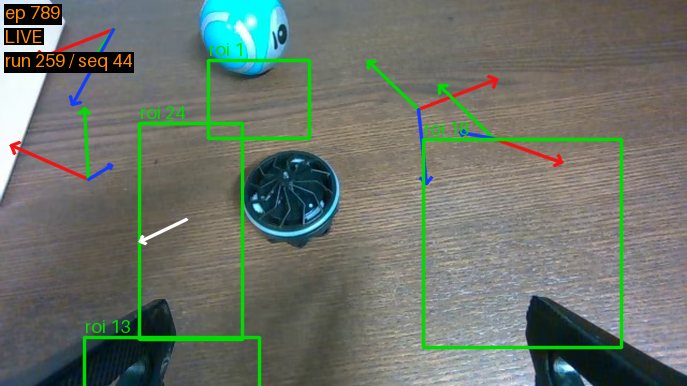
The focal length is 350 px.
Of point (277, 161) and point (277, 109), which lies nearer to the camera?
Point (277, 161).
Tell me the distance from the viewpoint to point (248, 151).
229 millimetres.
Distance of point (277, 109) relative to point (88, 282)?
154 millimetres.
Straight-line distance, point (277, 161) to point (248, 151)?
42 millimetres.
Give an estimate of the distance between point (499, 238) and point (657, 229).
90 millimetres.
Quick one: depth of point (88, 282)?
187 millimetres.
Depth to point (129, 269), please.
190 millimetres.
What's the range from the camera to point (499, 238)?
195 millimetres.
